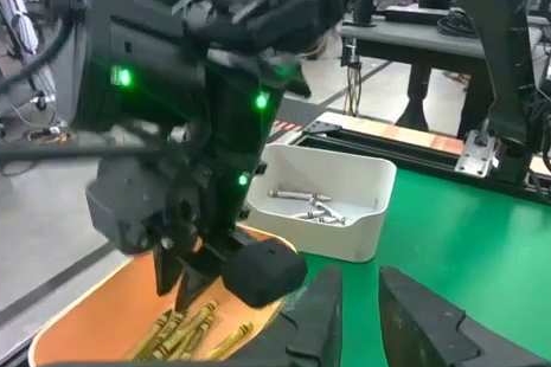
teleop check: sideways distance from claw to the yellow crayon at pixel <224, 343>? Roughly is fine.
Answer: Left 110 mm.
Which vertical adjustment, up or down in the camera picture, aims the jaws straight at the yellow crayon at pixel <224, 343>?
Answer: Down.
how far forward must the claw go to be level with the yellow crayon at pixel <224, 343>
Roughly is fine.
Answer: Roughly 210 mm.
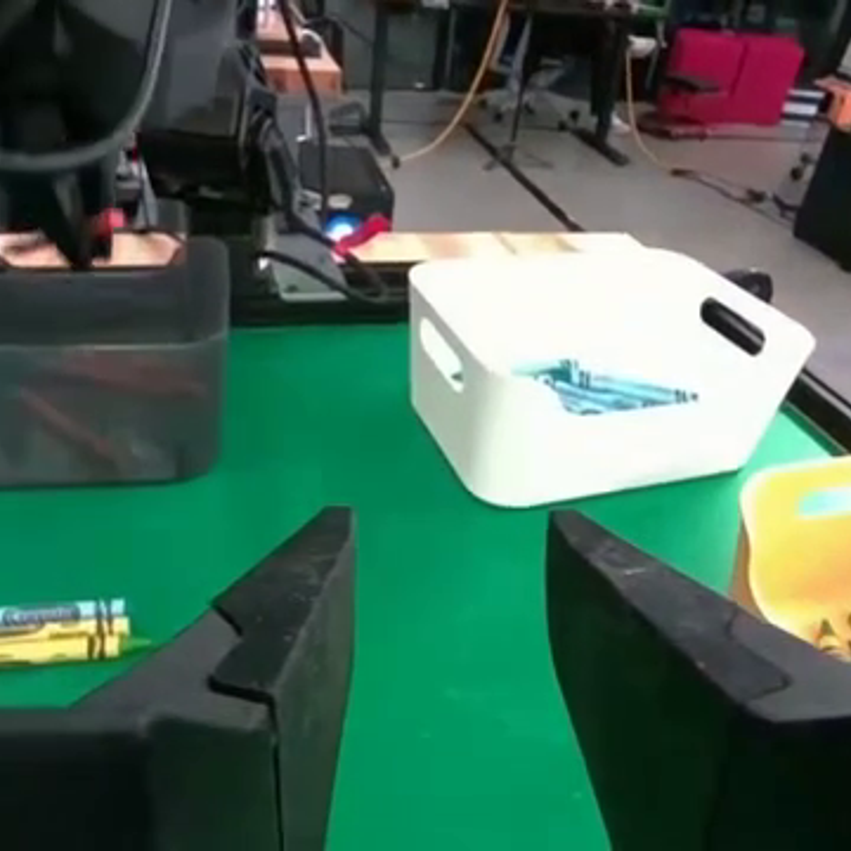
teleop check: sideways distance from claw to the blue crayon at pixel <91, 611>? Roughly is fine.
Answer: Left 132 mm.
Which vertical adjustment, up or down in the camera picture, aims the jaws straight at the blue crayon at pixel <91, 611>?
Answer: Down.
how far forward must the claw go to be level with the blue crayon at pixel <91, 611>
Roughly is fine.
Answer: Roughly 165 mm.
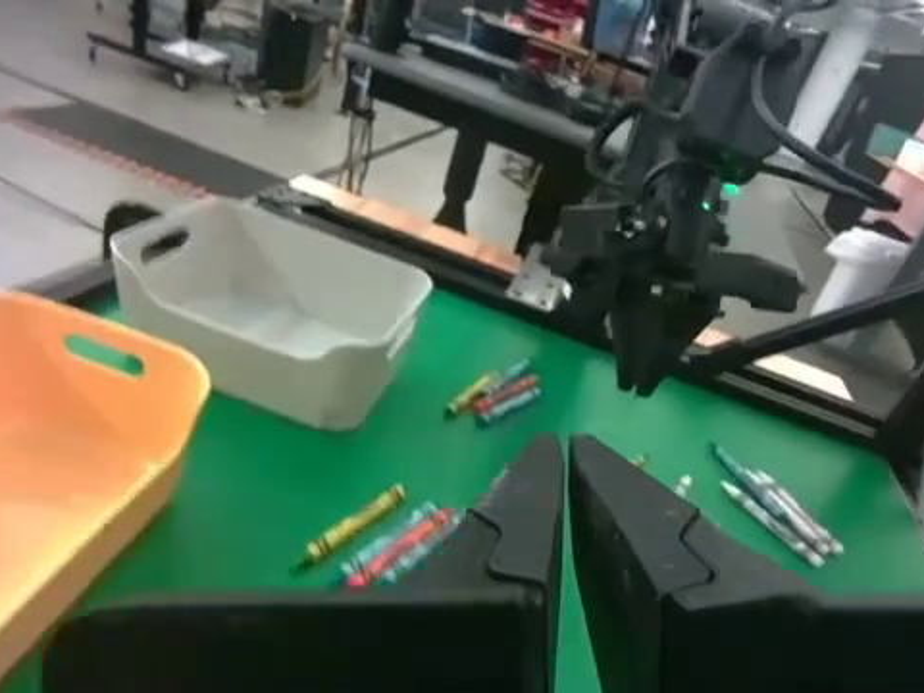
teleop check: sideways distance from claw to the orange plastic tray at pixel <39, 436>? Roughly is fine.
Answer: Left 278 mm.
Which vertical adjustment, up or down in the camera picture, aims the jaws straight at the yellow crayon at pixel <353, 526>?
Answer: Down.
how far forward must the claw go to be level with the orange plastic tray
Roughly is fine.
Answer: Roughly 215 mm.
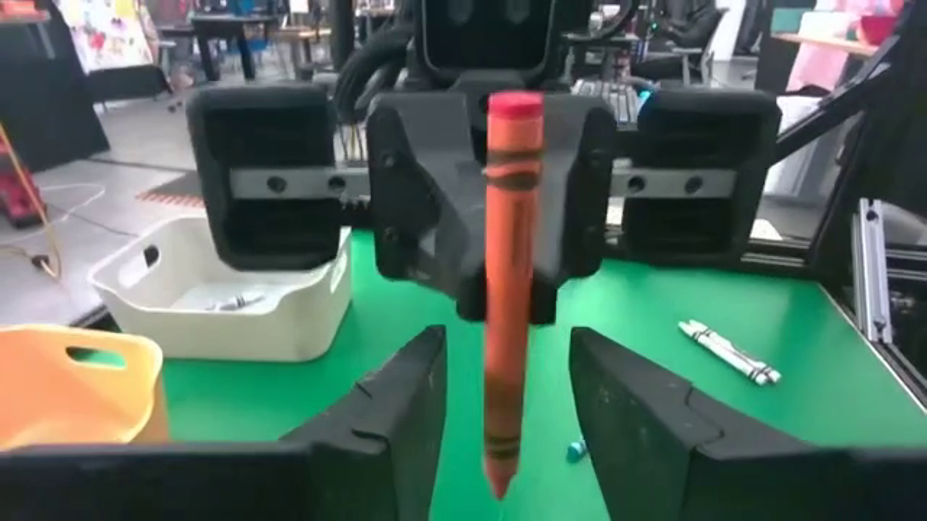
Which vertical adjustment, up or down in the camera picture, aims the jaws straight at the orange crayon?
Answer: Up.
